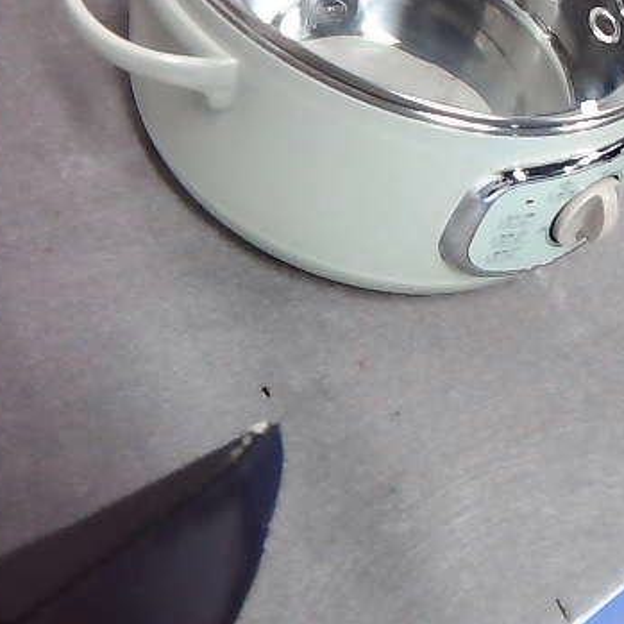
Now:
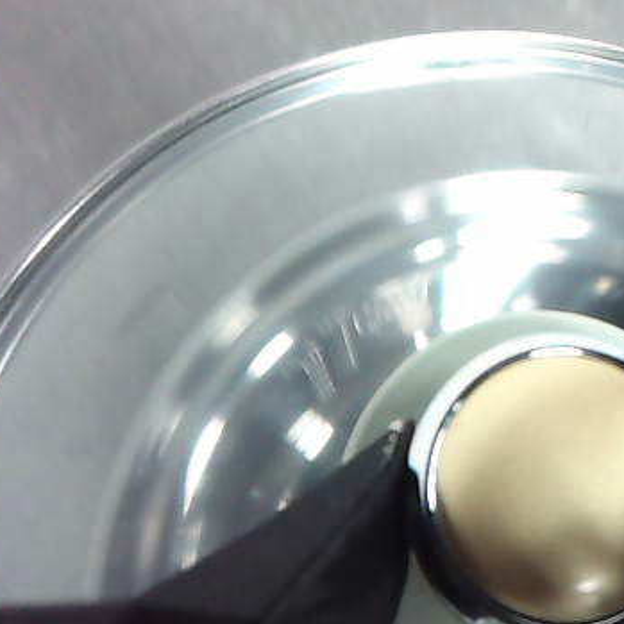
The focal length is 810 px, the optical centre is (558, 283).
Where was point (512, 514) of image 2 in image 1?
out of view
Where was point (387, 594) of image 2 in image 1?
on the gripper
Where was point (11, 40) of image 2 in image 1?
out of view
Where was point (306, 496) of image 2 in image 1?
on the gripper
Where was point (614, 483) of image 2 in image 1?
out of view
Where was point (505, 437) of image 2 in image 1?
out of view
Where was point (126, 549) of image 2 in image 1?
out of view
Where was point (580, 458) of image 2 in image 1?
out of view
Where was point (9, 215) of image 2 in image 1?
out of view
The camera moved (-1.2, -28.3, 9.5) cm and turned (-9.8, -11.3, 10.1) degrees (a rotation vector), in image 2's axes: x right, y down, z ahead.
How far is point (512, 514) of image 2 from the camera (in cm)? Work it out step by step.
In image 1: out of view, so can't triangulate
Depth by eye ≈ 10.7 cm
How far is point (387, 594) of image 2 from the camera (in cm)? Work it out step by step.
In image 1: it moves with the camera, so can't triangulate
Depth by eye ≈ 10.7 cm
